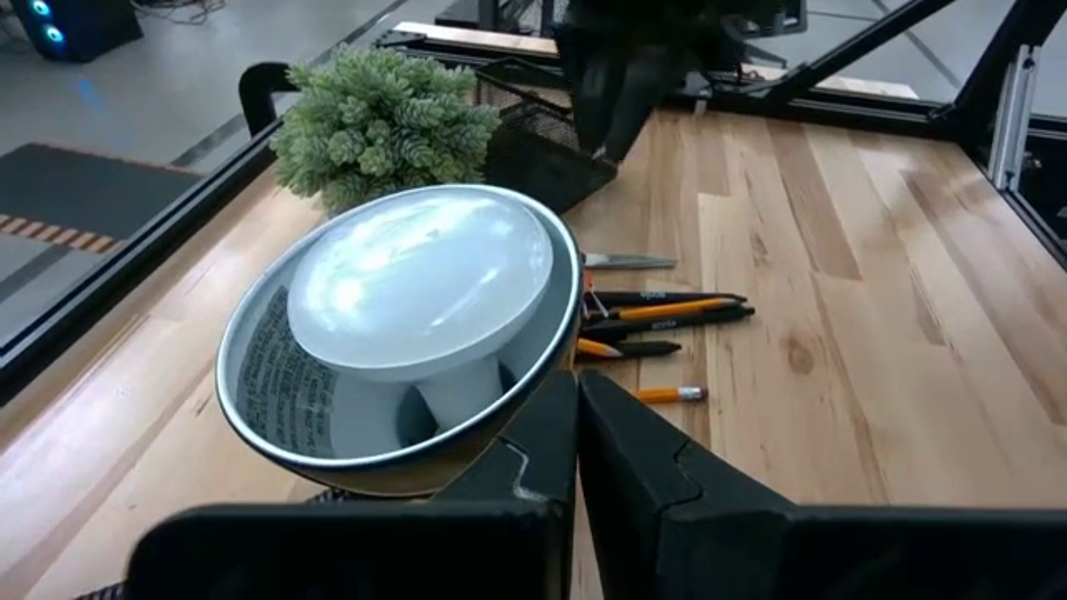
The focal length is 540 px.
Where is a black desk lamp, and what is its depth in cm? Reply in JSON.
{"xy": [409, 317], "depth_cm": 16.7}
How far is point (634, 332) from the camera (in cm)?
37.9
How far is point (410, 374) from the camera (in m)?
0.162
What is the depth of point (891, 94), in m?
0.705
